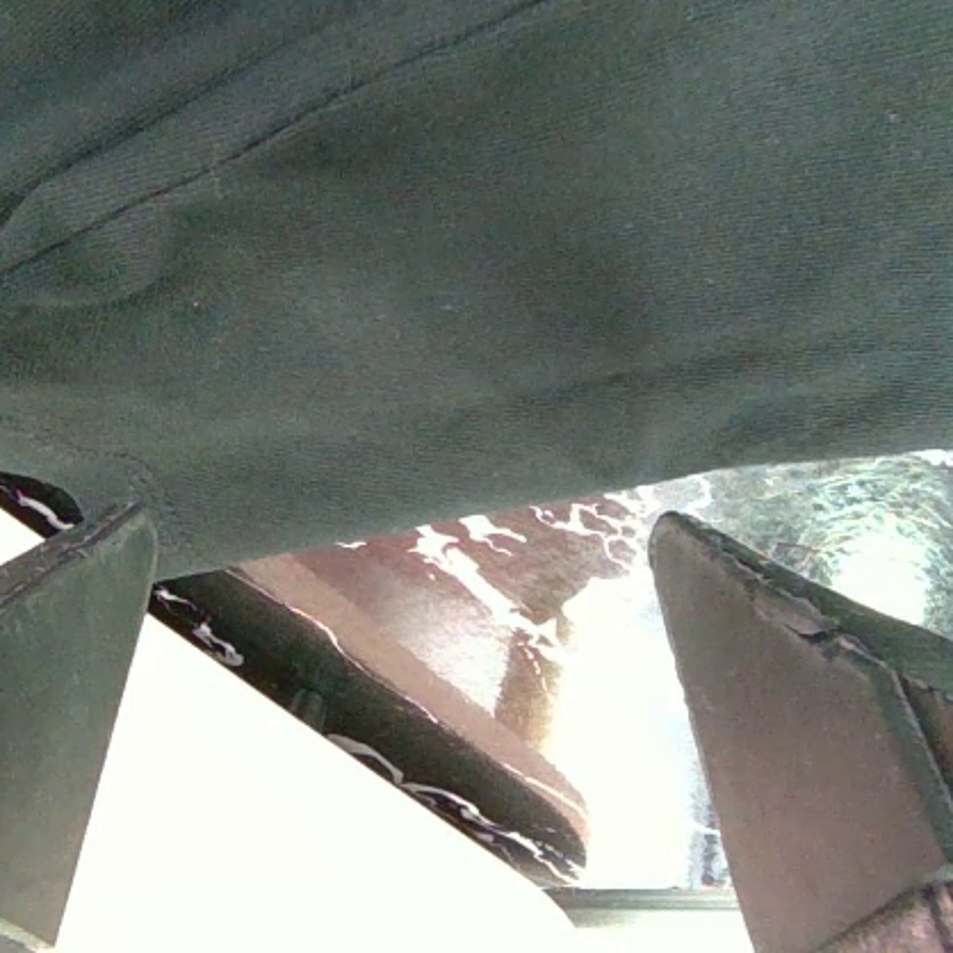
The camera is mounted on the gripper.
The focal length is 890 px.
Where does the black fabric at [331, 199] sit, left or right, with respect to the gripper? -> Easy: left.
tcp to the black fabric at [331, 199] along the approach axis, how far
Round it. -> 0.03 meters from the fingertips.
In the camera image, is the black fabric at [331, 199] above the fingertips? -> Yes.
